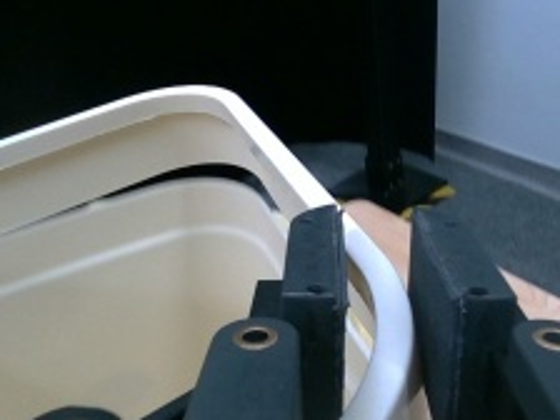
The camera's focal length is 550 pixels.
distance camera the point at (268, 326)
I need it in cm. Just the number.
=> 7.2
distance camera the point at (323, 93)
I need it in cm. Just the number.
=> 174.2
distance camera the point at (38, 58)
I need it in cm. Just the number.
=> 122.6
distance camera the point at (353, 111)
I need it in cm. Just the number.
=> 176.7
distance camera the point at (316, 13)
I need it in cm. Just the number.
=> 159.0
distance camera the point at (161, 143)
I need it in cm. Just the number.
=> 21.0
